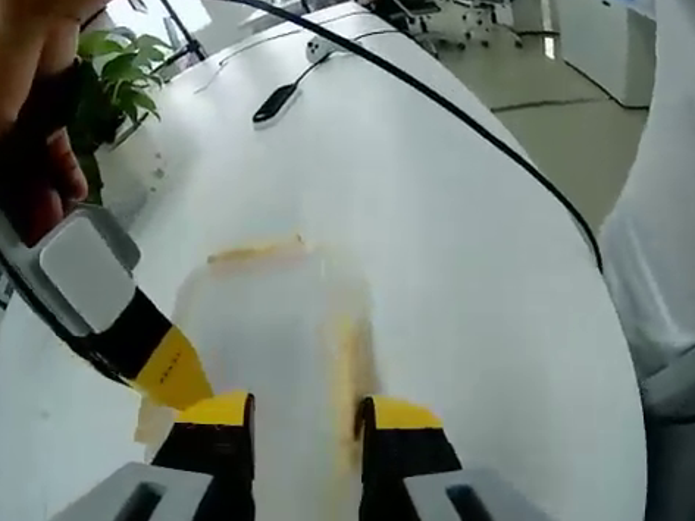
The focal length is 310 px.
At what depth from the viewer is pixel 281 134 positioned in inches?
15.93

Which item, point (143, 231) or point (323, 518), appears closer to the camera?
point (323, 518)

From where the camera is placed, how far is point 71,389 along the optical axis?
241 millimetres

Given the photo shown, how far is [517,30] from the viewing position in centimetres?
218.7

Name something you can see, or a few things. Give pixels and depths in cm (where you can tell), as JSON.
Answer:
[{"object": "black cable", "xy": [432, 96]}, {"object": "dark handset", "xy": [276, 103], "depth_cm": 45.1}, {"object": "clear plastic food container", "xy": [278, 330]}, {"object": "potted plant", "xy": [116, 74], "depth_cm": 29.5}]

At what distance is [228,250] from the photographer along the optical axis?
11.51 inches

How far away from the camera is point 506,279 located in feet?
0.641

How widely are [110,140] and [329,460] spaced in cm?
47.7

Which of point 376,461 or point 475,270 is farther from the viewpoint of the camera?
point 475,270

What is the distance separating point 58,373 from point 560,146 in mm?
2007

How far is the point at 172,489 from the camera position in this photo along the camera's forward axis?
0.138 feet

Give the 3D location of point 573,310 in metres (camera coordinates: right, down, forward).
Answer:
(0.153, 0.033, 0.166)

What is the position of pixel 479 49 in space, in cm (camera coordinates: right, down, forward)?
(125.4, -185.5, 212.5)

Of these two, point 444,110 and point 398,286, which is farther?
point 444,110

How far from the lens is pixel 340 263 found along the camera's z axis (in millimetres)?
245

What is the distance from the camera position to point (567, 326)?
0.162m

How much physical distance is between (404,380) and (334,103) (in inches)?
15.23

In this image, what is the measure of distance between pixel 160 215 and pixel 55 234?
37.6 cm
